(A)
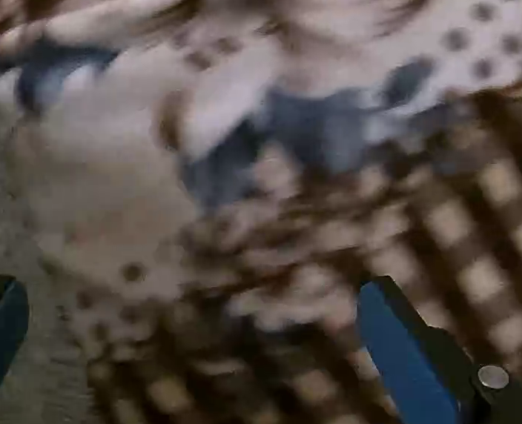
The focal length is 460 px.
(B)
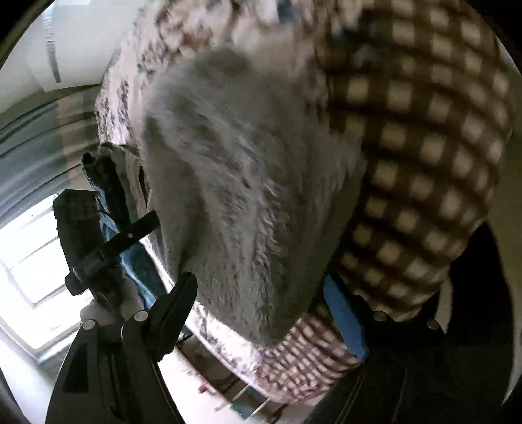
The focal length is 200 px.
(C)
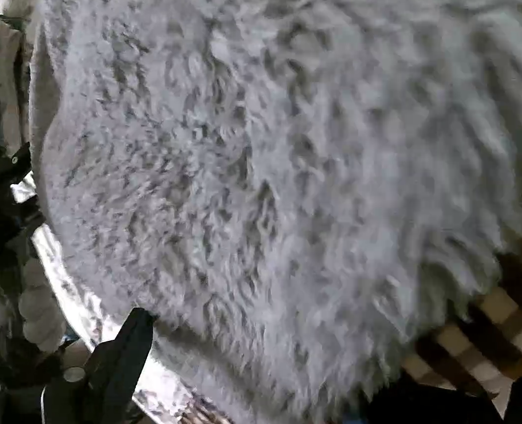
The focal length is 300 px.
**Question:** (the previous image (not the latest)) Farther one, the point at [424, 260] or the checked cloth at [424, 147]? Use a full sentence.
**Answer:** Between the point at [424, 260] and the checked cloth at [424, 147], the greater distance from the camera belongs to the point at [424, 260].

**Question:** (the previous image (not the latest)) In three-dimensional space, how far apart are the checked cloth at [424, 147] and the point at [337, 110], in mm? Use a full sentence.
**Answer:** From the checked cloth at [424, 147] to the point at [337, 110] it is 73 millimeters.

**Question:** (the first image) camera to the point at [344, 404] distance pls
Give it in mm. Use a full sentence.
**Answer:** The distance between the lens and the point at [344, 404] is 200 millimeters.

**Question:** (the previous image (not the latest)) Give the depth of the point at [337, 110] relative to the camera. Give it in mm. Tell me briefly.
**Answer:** The point at [337, 110] sits 130 millimeters from the camera.

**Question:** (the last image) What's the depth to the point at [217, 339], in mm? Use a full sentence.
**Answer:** Along the camera's viewing axis, the point at [217, 339] is 103 millimeters out.

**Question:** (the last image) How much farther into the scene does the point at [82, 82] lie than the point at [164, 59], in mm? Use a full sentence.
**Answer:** Relative to the point at [164, 59], the point at [82, 82] is further back by 26 millimeters.

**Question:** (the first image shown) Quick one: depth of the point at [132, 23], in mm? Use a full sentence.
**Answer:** The estimated depth of the point at [132, 23] from the camera is 200 millimeters.

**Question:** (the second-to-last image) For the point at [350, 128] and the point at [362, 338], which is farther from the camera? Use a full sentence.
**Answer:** Between the point at [350, 128] and the point at [362, 338], the greater distance from the camera belongs to the point at [350, 128].

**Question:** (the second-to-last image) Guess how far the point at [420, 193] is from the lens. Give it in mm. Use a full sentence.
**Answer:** The point at [420, 193] lies at roughly 110 millimeters from the camera.

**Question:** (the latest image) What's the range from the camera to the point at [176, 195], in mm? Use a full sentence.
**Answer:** From where the picture was taken, the point at [176, 195] is about 96 millimeters away.

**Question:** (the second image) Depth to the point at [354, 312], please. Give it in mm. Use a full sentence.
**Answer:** The z-distance from the camera to the point at [354, 312] is 79 millimeters.

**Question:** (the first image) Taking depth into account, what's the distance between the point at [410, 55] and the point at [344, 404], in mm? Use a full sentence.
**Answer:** Taking depth into account, the point at [410, 55] and the point at [344, 404] are 161 millimeters apart.

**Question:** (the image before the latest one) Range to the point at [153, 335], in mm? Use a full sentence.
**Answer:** The distance between the lens and the point at [153, 335] is 64 millimeters.

